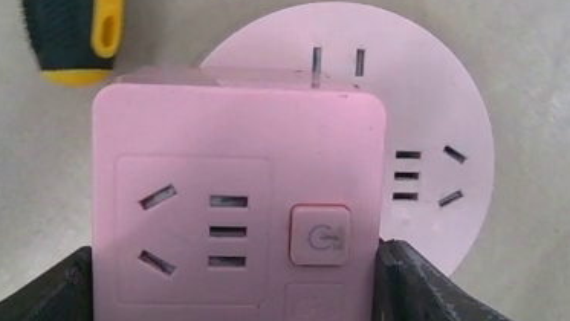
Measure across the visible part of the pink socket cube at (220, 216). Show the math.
Real size ≈ 5.7 cm
Edge pixels: (93, 216), (379, 216)
Size in the image = 379 - 93 = 286 px
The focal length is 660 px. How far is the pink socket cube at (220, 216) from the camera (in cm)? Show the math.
Distance from the camera = focal length * real size / size in the image = 660 * 5.7 / 286 = 13.2 cm
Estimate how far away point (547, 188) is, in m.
0.233
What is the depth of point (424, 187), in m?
0.199
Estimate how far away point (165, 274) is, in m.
0.131
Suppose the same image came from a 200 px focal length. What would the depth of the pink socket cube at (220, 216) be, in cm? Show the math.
Distance from the camera = focal length * real size / size in the image = 200 * 5.7 / 286 = 4.0 cm
